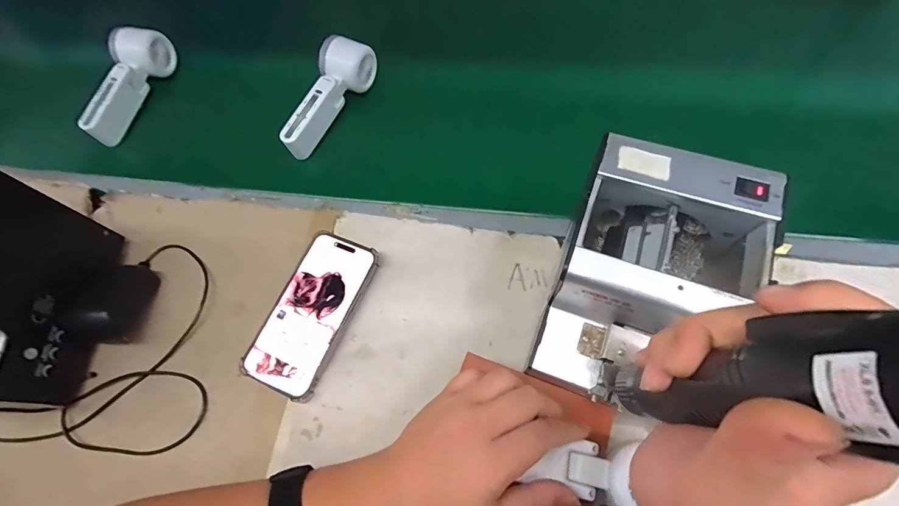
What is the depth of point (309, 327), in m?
0.395
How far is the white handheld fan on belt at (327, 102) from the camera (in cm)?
50.1
